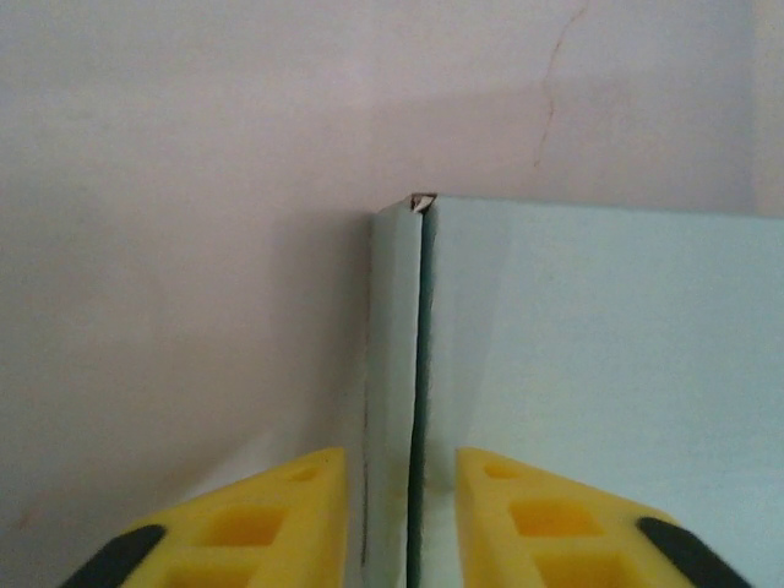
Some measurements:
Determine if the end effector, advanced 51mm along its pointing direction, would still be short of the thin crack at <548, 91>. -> yes
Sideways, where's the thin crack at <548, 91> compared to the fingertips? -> 4.8cm right
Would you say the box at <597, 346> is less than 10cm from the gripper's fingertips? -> yes
